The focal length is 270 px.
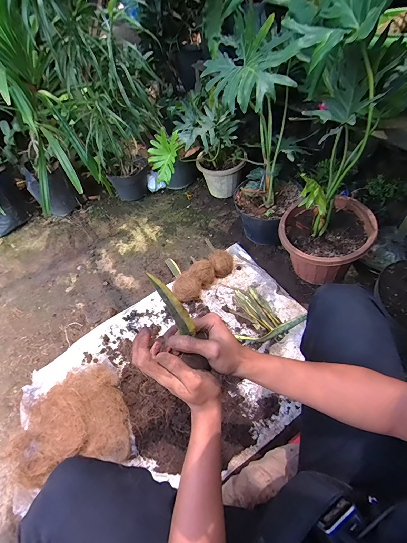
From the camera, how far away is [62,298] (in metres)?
1.100

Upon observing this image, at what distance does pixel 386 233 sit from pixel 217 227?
66.7cm

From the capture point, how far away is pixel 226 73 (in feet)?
2.522

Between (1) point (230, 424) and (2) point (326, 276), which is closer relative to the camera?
(1) point (230, 424)

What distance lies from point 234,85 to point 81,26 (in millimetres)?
604

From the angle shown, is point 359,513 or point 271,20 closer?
point 359,513

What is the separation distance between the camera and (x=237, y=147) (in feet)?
4.105

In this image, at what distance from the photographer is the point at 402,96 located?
2.014ft

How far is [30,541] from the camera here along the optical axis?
12.93 inches

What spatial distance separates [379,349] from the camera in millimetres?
448

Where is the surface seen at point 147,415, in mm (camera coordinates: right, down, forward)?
(-165, 426, 802)

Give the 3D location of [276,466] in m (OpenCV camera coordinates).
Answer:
(0.156, 0.417, 0.581)

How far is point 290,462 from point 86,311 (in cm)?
84.0

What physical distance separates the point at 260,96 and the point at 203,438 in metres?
0.771

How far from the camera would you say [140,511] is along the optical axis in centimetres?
36.1

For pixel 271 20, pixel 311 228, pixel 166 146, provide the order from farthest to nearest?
pixel 166 146
pixel 311 228
pixel 271 20

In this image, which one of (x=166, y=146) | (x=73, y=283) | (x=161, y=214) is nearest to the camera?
(x=166, y=146)

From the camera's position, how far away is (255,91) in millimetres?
713

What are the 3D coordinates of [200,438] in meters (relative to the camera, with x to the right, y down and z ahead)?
(-0.004, 0.220, 0.356)

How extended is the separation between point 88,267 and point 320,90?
1075 millimetres

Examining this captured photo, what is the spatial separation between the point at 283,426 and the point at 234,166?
1055 millimetres

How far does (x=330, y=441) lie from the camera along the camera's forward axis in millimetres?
462

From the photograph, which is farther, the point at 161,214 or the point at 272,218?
the point at 161,214
